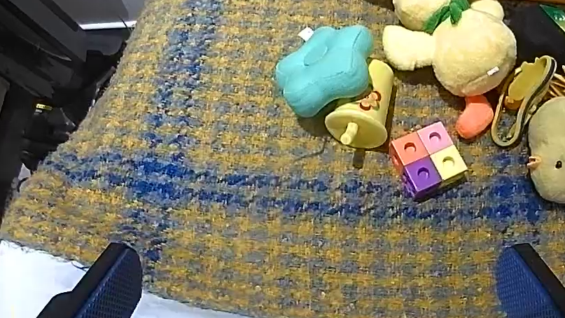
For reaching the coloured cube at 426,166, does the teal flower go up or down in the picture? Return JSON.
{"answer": "down"}
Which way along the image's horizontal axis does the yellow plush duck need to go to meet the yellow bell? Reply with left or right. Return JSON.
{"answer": "left"}
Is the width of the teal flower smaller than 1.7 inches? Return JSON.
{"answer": false}
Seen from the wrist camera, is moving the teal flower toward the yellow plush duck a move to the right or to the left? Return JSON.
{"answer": "right"}
